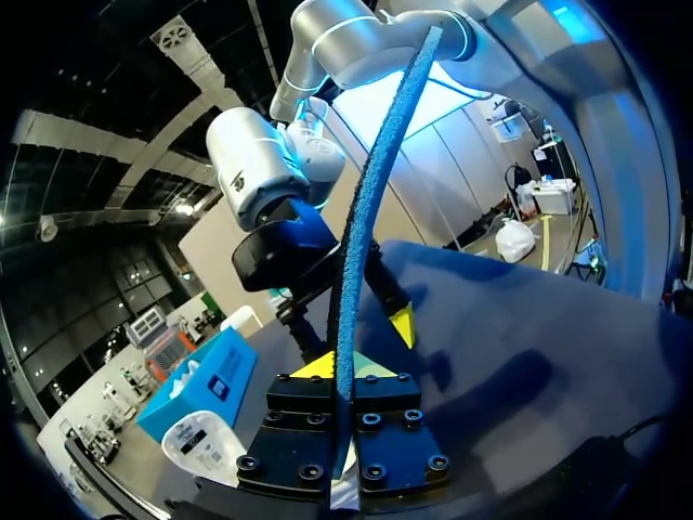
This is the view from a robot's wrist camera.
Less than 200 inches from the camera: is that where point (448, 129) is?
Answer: Yep.
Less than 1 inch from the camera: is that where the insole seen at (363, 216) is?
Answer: Nope.
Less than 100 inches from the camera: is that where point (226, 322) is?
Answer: Yep.
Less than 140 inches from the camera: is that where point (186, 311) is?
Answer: Nope.
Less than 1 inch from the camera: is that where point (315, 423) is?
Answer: Nope.
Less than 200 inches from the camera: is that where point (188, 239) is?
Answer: Yep.
